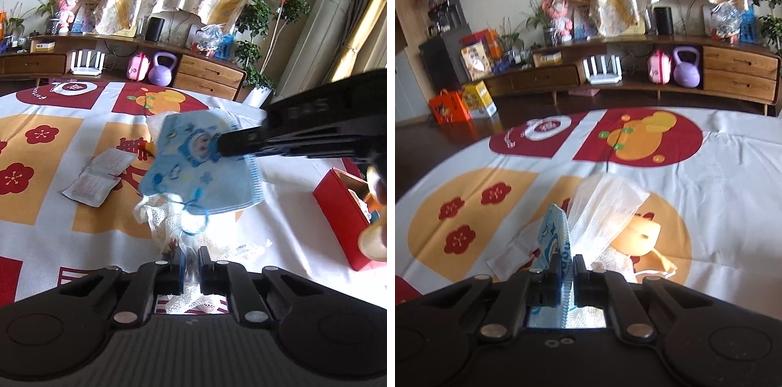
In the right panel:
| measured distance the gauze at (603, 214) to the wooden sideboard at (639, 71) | 1.717 m. |
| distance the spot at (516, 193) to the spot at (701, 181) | 0.278 m. |
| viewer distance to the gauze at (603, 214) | 0.243 m. |
